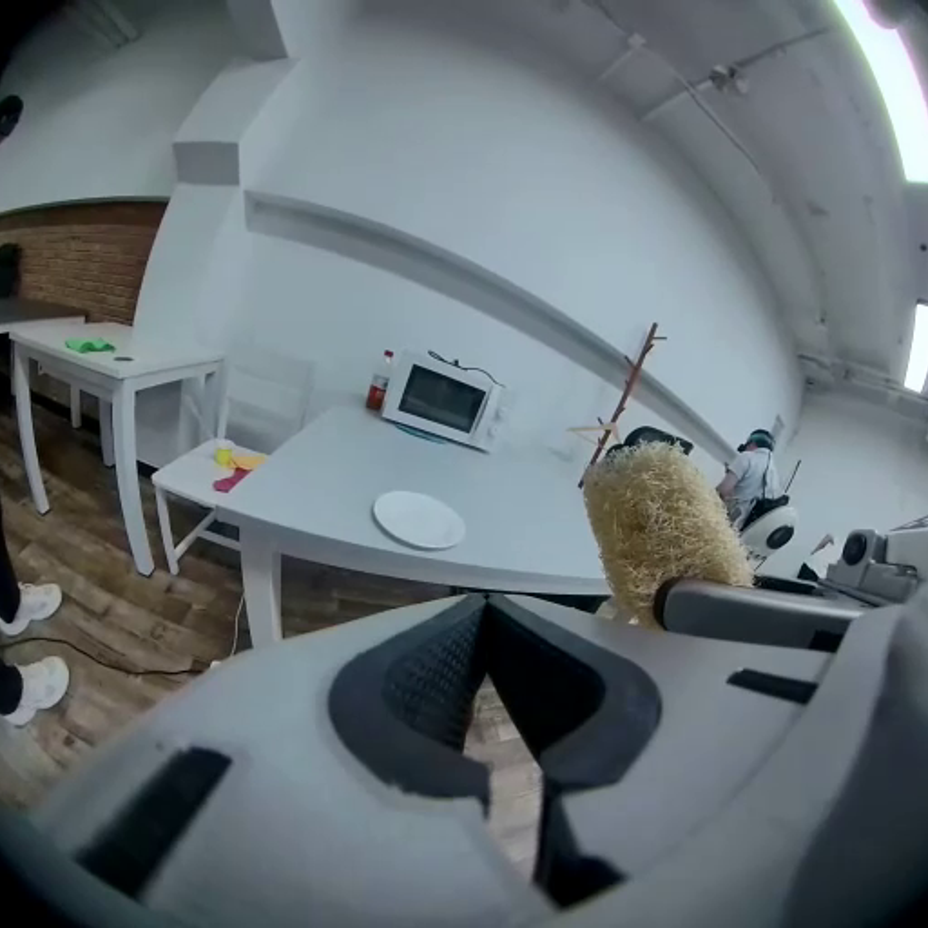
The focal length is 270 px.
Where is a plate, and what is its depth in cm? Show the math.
Position in the image: (417, 522)
Opposite edges: (373, 503), (462, 538)
Size in pixels = √((462 − 373)² + (538 − 503)²) = 96 px
True size ≈ 15.5 cm
Distance = focal length × true size ÷ size in pixels = 270 × 15.5 ÷ 96 = 43.6 cm
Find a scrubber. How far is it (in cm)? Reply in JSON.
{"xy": [664, 526], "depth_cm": 10.2}
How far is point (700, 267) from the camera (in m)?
1.329
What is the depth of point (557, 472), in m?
1.731
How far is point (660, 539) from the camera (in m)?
0.102
